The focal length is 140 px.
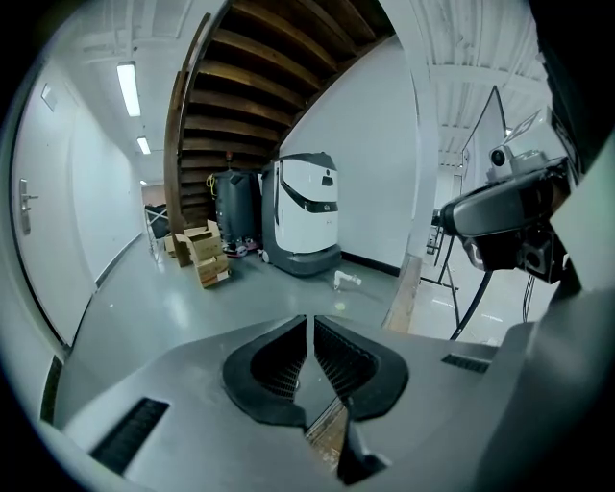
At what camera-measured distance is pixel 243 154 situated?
154.4 centimetres

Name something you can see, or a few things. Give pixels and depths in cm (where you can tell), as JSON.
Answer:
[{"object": "white machine", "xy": [300, 216], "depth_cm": 112.3}, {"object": "wooden staircase", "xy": [252, 87]}]

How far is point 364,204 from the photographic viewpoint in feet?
4.359

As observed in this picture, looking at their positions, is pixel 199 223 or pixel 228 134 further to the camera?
pixel 199 223

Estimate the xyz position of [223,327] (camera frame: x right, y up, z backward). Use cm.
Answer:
(-52.8, -48.9, -71.6)

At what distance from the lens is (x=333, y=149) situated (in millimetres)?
1341

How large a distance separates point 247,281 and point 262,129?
1.680 meters

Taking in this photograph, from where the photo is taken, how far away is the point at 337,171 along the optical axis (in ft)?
4.561

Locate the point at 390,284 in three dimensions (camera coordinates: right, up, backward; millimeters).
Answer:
(714, -362, -1204)

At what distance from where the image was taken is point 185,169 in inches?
49.79

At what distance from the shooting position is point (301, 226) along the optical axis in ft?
3.760

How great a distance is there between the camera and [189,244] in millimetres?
1051

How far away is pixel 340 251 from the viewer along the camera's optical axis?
1491 millimetres

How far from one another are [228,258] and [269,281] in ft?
2.394

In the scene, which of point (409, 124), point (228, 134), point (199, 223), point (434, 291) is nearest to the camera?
point (409, 124)

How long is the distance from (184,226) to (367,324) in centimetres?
271.2

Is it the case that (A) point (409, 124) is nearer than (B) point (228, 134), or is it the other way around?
(A) point (409, 124)

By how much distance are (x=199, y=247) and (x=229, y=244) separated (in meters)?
0.582
